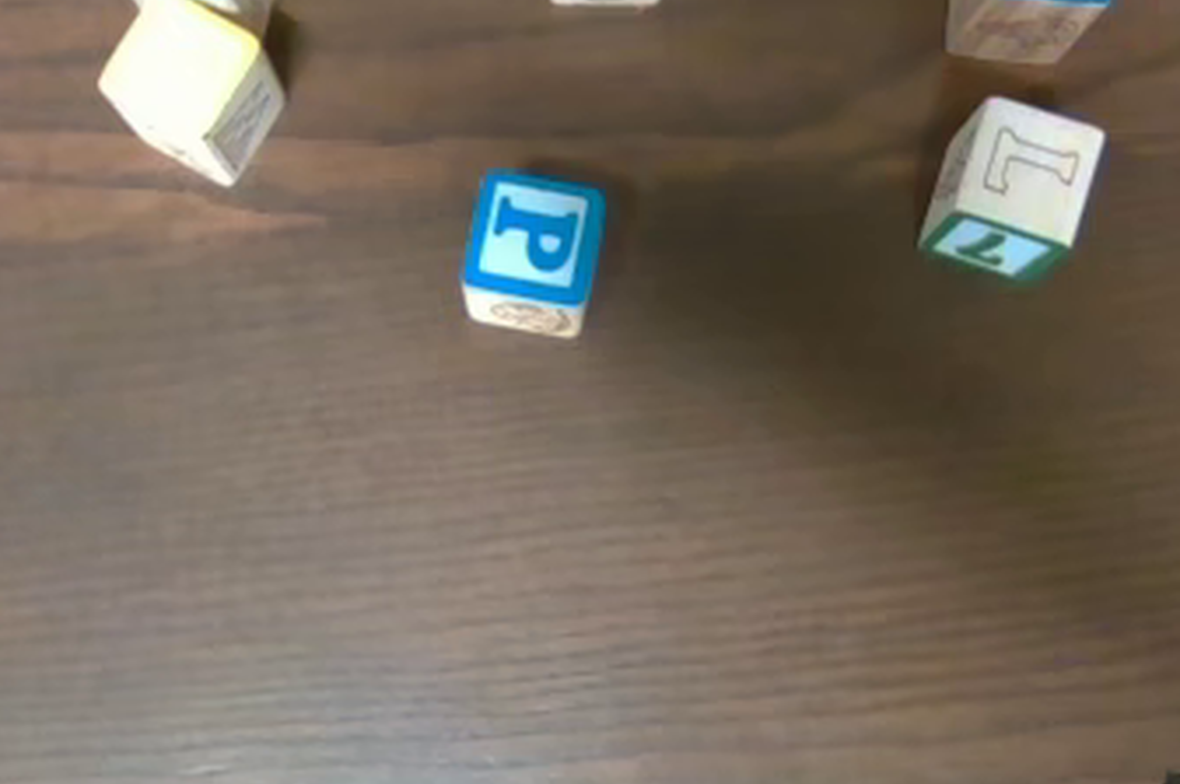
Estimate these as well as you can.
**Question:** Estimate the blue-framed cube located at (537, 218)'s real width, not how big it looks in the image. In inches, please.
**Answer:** 1.2 in

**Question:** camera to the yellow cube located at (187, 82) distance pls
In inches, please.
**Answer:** 10.8 in

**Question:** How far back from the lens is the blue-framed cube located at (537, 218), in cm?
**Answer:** 27.3 cm

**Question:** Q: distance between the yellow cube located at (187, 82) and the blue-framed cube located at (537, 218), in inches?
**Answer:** 3.6 in

